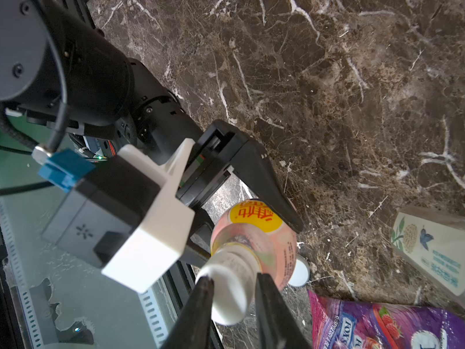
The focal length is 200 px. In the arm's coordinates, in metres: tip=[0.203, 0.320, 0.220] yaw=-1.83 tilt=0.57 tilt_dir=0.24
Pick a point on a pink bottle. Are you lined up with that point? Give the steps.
Pink bottle: pixel (252, 240)
Going straight down, the gripper lands at: (237, 284)
Offset right in the image ≈ -0.001 m
Offset up in the image ≈ 0.010 m
Image right, in the arm's axes = (cos(yaw), sin(yaw)) = (cos(-1.83), sin(-1.83)) = (-0.256, -0.967)
Image up, in the arm's axes = (-sin(yaw), cos(yaw)) = (0.967, -0.256)
Move = offset right × image right + offset up × image up = -0.001 × (-0.256, -0.967) + 0.010 × (0.967, -0.256) = (0.010, -0.002) m
Goal = tip + move = (0.203, 0.320) + (0.010, -0.002) = (0.213, 0.318) m
Length of the move = √(0.010² + (-0.002)²) = 0.010 m
Lined up (within 0.02 m)? 0.010 < 0.02, so yes
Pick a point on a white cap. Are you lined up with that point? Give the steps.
White cap: pixel (300, 275)
Going straight down, the gripper lands at: (237, 284)
Offset right in the image ≈ 0.033 m
Offset up in the image ≈ -0.077 m, after correcting for the viewing angle (in raw pixels, the point is above the landing spot)
Image right, in the arm's axes = (cos(yaw), sin(yaw)) = (cos(-1.83), sin(-1.83)) = (-0.256, -0.967)
Image up, in the arm's axes = (-sin(yaw), cos(yaw)) = (0.967, -0.256)
Move = offset right × image right + offset up × image up = 0.033 × (-0.256, -0.967) + (-0.077) × (0.967, -0.256) = (-0.083, -0.012) m
Goal = tip + move = (0.203, 0.320) + (-0.083, -0.012) = (0.120, 0.308) m
Length of the move = √((-0.083)² + (-0.012)²) = 0.084 m
Lined up (within 0.02 m)? 0.084 ≥ 0.02, so no
